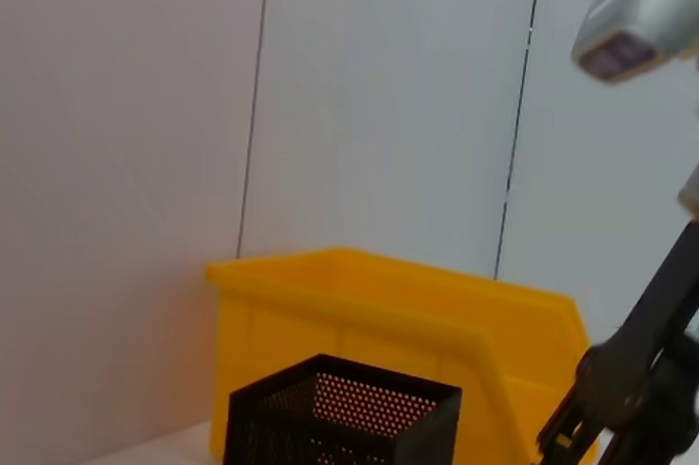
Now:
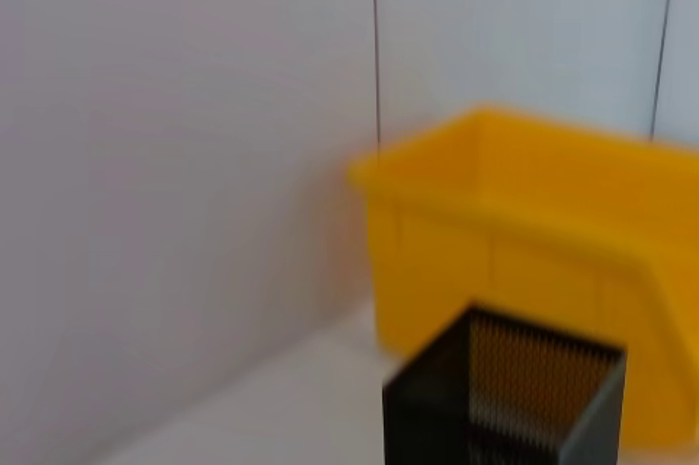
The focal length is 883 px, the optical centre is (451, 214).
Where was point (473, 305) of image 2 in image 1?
[322, 354]
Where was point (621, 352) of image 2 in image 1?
[456, 390]
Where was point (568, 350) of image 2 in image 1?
[409, 393]
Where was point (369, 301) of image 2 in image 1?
[206, 423]
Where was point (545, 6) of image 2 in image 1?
[401, 178]
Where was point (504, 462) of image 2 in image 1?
[344, 455]
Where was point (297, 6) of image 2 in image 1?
[182, 113]
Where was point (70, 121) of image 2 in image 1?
out of view
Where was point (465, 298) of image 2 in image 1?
hidden
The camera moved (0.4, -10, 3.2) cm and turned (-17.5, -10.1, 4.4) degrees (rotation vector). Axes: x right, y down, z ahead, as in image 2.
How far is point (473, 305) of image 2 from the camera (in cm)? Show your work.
In image 1: (322, 354)
Lens distortion: small
Corrected for the turn = (322, 354) rotated by (17.5, 10.1, -4.4) degrees = (480, 85)
Parallax in y = 85 − 305 = -220 px
Pixels from centre = 85 − 214 = -129 px
Depth = (focal length × move down − pixels from centre × move ahead) / parallax = (883 × (-10) − (-129) × 3.2) / (-220) = (-8830 − (-412.8)) / (-220) = -8417.2 / (-220) = 38.3 cm
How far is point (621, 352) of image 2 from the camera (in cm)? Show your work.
In image 1: (456, 390)
Lens distortion: small
Corrected for the turn = (456, 390) rotated by (17.5, 10.1, -4.4) degrees = (617, 111)
Parallax in y = 111 − 352 = -241 px
Pixels from centre = 111 − 214 = -103 px
Depth = (focal length × move down − pixels from centre × move ahead) / parallax = (883 × (-10) − (-103) × 3.2) / (-241) = (-8830 − (-329.6)) / (-241) = -8500.4 / (-241) = 35.3 cm
